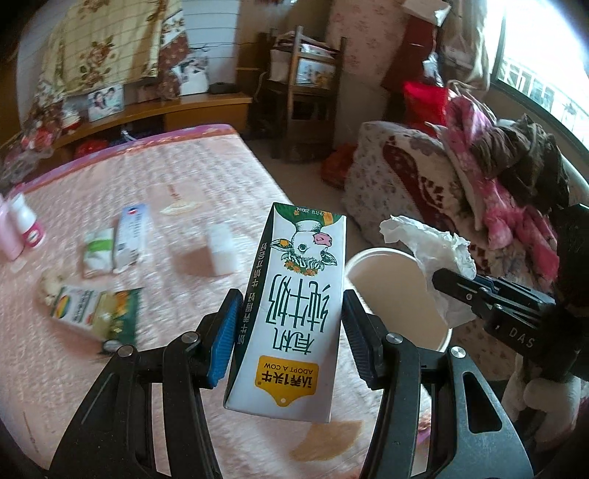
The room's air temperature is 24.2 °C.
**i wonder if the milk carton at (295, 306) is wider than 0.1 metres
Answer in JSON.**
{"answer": false}

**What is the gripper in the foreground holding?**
A white and green carton

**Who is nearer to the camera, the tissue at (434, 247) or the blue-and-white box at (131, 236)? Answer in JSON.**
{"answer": "tissue"}

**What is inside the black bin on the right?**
The bin is white, not black.

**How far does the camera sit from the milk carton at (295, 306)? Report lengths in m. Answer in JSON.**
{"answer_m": 0.100}

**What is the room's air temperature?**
The room's air temperature is 24.2 °C.

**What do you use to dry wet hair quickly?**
A hair dryer

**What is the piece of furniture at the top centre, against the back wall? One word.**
Shelf

